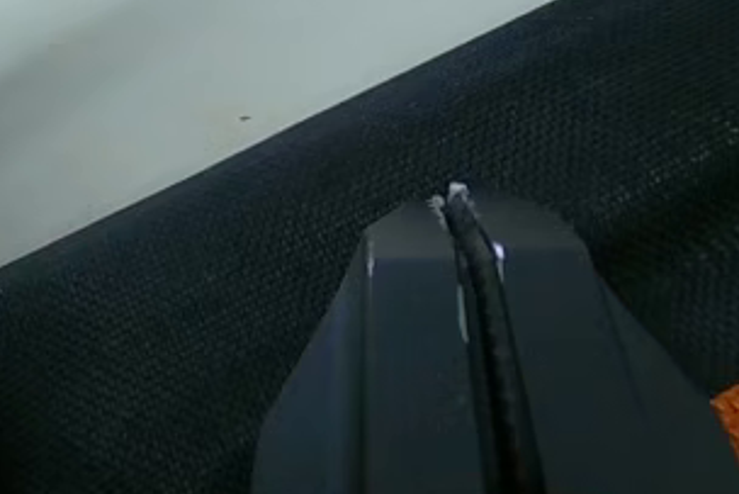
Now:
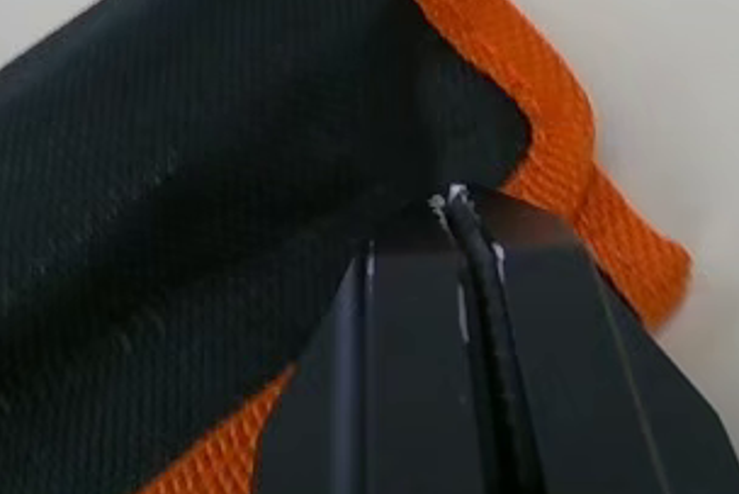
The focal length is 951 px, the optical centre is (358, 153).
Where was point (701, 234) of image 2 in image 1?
out of view
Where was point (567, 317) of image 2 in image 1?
on the gripper
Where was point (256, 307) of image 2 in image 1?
out of view
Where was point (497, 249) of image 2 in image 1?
on the gripper
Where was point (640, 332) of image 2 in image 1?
on the gripper
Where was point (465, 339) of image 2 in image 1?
on the gripper
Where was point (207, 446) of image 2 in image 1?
out of view
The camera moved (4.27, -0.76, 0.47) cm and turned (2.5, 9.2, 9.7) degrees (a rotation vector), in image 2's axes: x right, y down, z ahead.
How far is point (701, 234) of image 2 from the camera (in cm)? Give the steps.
In image 1: out of view, so can't triangulate
Estimated depth ≈ 10.4 cm
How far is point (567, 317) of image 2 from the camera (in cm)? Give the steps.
In image 1: it moves with the camera, so can't triangulate
Estimated depth ≈ 7.0 cm
